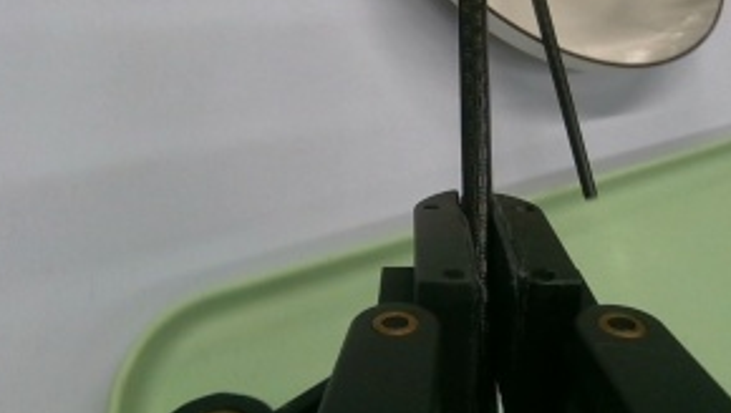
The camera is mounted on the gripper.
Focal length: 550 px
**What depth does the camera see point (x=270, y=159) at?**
Somewhere near 19.6 centimetres.

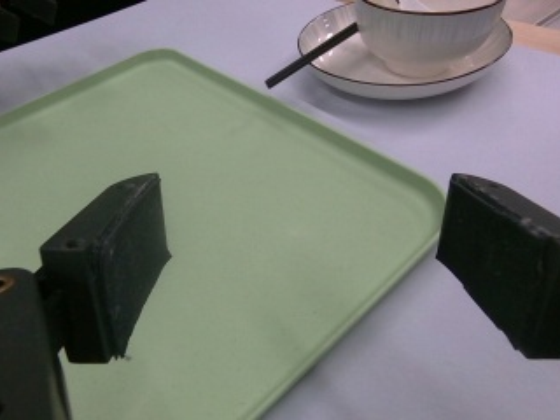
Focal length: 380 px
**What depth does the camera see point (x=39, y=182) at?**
Somewhere near 30.1 centimetres.

